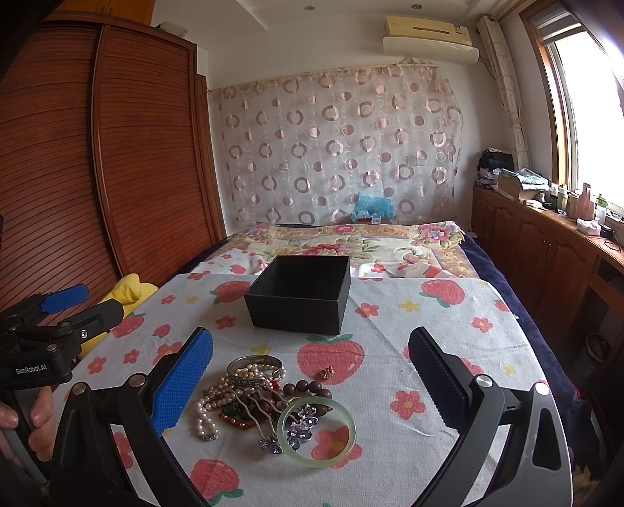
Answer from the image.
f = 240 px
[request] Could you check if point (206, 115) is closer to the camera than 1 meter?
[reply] Nope.
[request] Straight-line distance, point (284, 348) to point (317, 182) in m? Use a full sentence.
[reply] Measured in 3D, the distance from point (284, 348) to point (317, 182) is 1.987 meters.
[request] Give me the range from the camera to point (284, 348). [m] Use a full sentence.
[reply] In camera coordinates, point (284, 348) has a depth of 0.292 meters.
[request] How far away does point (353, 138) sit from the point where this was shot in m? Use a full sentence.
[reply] The camera is separated from point (353, 138) by 1.869 meters.
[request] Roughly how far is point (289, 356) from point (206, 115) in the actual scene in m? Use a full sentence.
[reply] The segment joining point (289, 356) and point (206, 115) has a length of 2.457 meters.
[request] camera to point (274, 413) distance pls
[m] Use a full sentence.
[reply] Point (274, 413) lies at roughly 0.193 meters from the camera.
